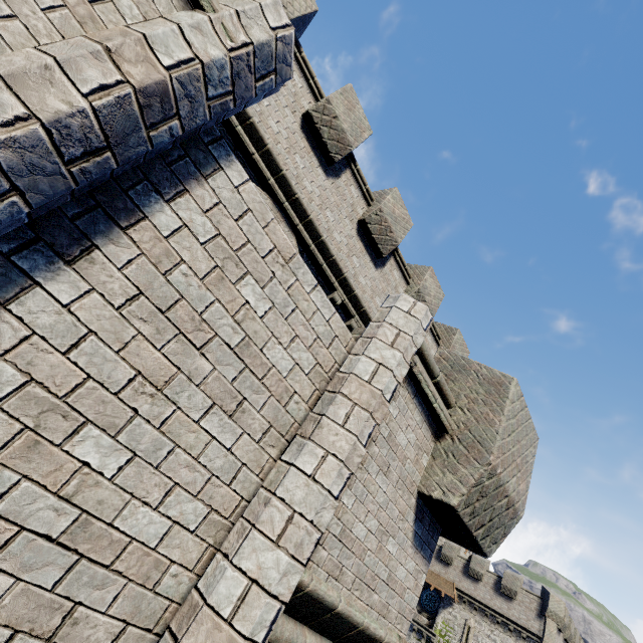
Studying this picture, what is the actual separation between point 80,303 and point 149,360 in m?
0.52

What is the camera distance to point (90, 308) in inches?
77.4

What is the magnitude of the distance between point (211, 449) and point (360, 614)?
199 cm

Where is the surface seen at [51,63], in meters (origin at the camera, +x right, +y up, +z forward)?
(-1.21, 1.16, 1.44)

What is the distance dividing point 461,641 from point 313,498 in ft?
135

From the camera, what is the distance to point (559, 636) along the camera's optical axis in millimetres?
28734

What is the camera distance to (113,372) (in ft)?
6.67

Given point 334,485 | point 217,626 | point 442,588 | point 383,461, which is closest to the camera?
point 217,626

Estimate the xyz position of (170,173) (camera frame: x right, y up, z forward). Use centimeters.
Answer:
(-108, 106, 230)

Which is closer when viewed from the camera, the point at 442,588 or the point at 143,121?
the point at 143,121

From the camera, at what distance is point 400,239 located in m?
9.88

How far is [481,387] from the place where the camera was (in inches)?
166

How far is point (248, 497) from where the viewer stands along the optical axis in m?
2.65

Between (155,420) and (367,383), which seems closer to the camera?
(155,420)

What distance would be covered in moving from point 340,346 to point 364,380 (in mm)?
529

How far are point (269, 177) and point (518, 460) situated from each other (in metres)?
7.08

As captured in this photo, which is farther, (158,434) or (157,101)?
(158,434)

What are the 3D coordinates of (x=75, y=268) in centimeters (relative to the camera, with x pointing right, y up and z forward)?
(-147, 31, 192)

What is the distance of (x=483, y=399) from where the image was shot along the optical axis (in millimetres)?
4059

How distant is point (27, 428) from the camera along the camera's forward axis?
5.77 feet

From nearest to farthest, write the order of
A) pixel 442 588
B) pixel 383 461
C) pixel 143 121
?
1. pixel 143 121
2. pixel 383 461
3. pixel 442 588

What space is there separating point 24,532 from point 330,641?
8.51ft

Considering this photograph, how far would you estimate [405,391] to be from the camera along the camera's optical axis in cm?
348
